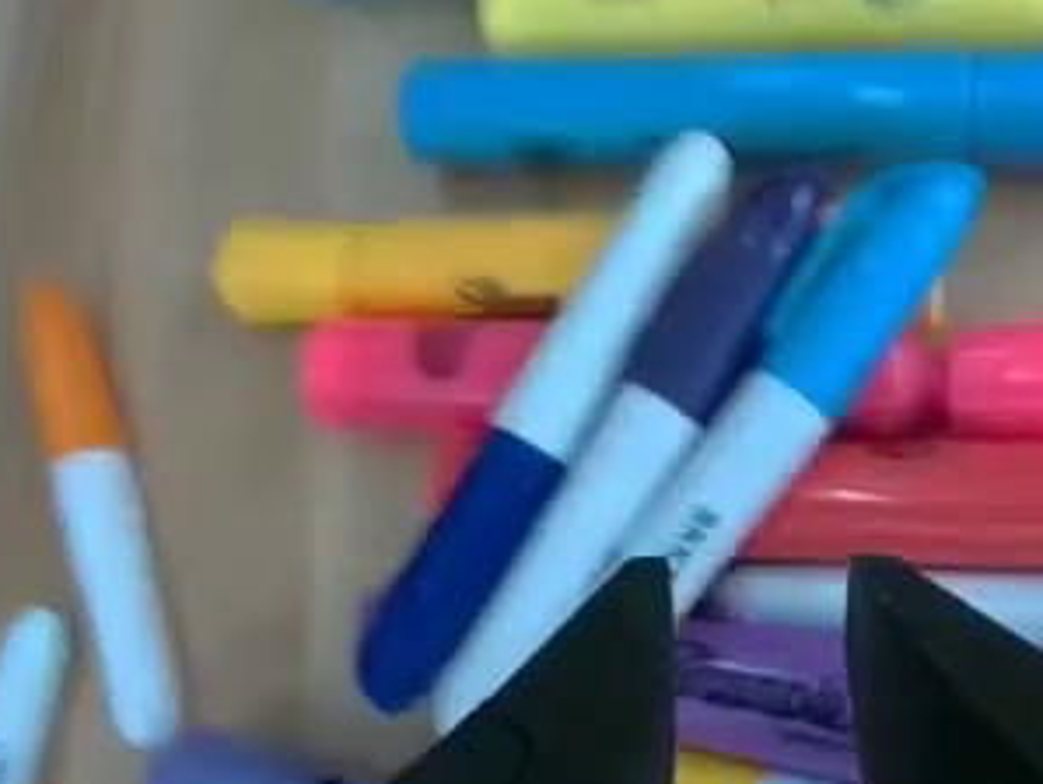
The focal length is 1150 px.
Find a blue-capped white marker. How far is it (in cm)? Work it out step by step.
Pixel: (855, 295)
Opposite edges: (767, 349), (844, 404)
Apparent size = √((844 − 767)² + (404 − 349)²) = 95 px
Real size ≈ 1.2 cm
Distance from the camera = focal length × real size / apparent size = 1150 × 1.2 / 95 = 14.5 cm
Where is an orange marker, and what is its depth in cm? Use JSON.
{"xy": [75, 411], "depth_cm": 19.6}
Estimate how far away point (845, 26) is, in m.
0.173
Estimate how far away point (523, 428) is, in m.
0.149
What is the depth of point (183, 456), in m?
0.198
